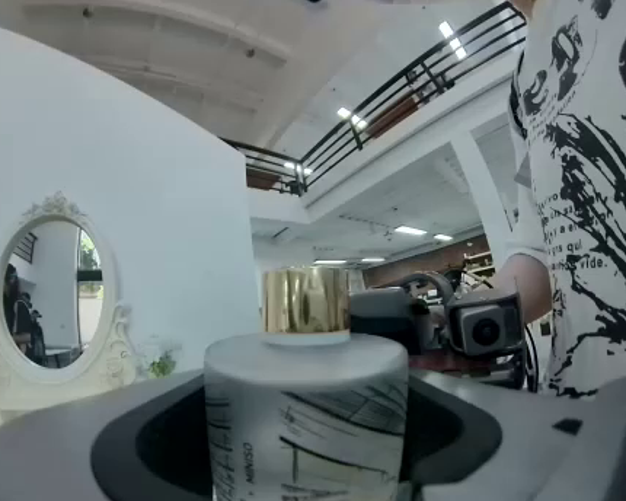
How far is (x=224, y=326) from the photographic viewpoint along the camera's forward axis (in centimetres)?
94.2

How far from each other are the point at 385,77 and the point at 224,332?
425.5 cm

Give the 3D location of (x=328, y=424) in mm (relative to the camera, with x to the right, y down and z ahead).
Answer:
(5, 56, 59)

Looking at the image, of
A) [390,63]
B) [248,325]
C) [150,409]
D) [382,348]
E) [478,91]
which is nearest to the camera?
[150,409]

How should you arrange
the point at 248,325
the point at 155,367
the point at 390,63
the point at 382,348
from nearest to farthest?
the point at 382,348
the point at 155,367
the point at 248,325
the point at 390,63

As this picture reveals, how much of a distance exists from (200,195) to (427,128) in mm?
2763

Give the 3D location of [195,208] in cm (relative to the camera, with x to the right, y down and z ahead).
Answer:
(-61.7, -22.5, 106.8)

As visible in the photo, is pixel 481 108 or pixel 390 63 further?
pixel 390 63

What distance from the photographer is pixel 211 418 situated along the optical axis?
0.069 metres

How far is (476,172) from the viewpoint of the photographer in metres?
2.087

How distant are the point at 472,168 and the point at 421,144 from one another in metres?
0.718

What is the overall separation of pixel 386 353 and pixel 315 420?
0.037 metres

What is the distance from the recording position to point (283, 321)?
8.5 cm

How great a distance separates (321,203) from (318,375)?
403.7 centimetres

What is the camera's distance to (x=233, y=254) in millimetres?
1134

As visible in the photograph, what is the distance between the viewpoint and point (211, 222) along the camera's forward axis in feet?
3.638

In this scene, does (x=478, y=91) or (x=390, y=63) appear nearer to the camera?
(x=478, y=91)

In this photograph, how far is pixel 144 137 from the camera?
3.188 feet

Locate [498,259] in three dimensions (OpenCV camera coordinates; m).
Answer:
(1.896, 0.078, 1.877)

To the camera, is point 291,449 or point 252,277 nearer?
point 291,449

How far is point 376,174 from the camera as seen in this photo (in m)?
3.084

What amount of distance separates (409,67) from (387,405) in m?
4.093

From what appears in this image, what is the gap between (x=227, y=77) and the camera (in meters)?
3.656
